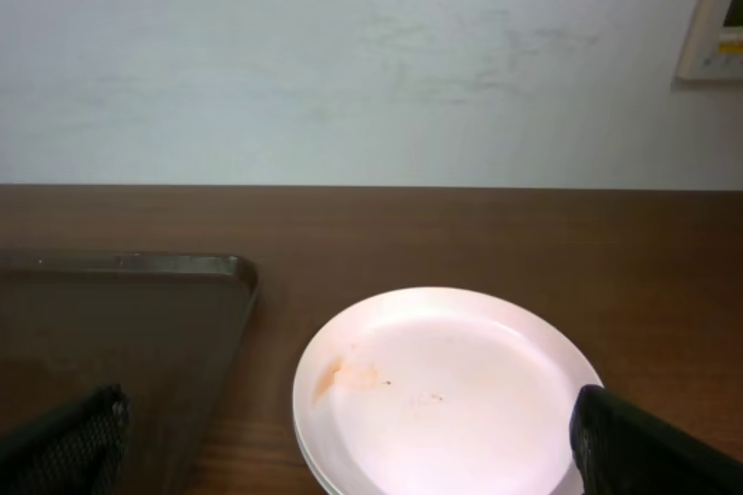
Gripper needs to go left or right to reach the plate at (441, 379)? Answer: right
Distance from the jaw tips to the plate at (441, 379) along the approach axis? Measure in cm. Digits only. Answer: 17.1
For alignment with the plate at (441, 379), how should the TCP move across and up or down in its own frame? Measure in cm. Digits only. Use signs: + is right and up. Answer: 6.2, -14.4
